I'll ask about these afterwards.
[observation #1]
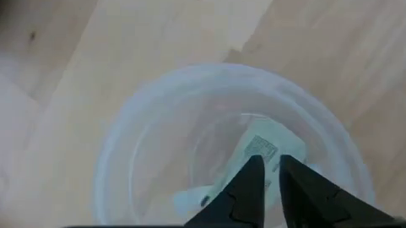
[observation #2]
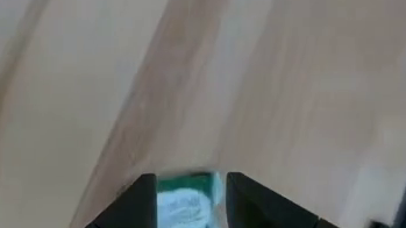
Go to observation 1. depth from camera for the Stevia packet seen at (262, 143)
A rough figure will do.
It's roughly 14 centimeters from the lens.

